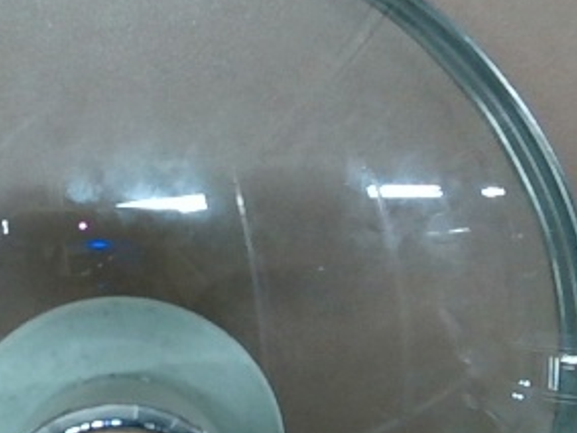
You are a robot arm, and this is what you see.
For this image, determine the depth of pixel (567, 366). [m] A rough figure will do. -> 0.21
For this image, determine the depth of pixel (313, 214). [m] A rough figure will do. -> 0.20
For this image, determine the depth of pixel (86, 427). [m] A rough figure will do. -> 0.14
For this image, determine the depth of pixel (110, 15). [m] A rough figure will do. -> 0.18
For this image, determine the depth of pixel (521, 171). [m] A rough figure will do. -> 0.21
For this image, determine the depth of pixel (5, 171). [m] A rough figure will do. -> 0.18
